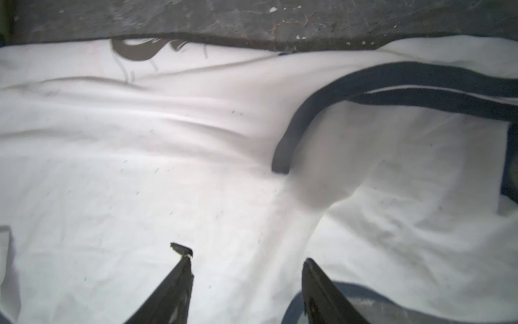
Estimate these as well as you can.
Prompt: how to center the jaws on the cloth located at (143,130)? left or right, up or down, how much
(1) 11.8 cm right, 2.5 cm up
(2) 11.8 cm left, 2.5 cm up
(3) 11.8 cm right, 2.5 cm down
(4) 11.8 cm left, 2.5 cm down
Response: 2

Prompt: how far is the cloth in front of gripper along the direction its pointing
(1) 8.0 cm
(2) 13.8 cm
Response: 2

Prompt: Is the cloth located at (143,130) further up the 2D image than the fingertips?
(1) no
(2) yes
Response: 2

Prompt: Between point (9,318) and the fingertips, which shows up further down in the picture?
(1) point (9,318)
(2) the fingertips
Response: 1

